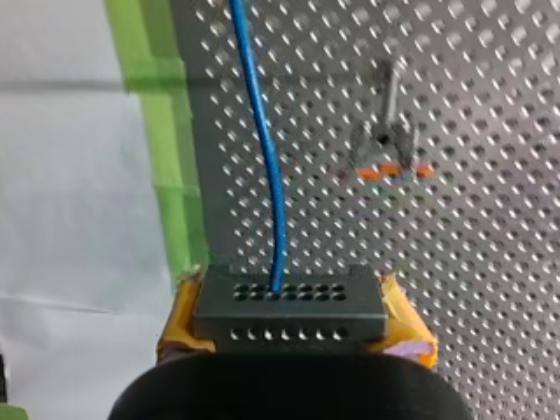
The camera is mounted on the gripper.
<question>What depth would a depth sensor at the camera report for the surface at x=100, y=30 (centimeters)? No need to be exact. Use a full sentence.</question>
<answer>By my estimate, the surface at x=100, y=30 is 40 cm from the camera.</answer>
<question>Could you check if the surface at x=354, y=242 is closer to the camera than 100 cm? True or false?</question>
<answer>True.</answer>
<question>How far from the camera would you say the surface at x=212, y=277 is (centimeters)? No need to be exact. Use a full sentence.</question>
<answer>The range from the camera to the surface at x=212, y=277 is 13 cm.</answer>
<question>Tell me if the surface at x=354, y=97 is beyond 57 cm from the camera. True or false?</question>
<answer>False.</answer>
<question>What distance separates the surface at x=494, y=139 from the camera (centimeters)? No need to be exact. Use a full sentence.</question>
<answer>The distance between the lens and the surface at x=494, y=139 is 38 cm.</answer>
<question>how far away is the surface at x=32, y=168 from the camera in this shot
Answer in centimeters. No need to be exact. Use a full sentence.</question>
<answer>The z-distance from the camera to the surface at x=32, y=168 is 48 cm.</answer>
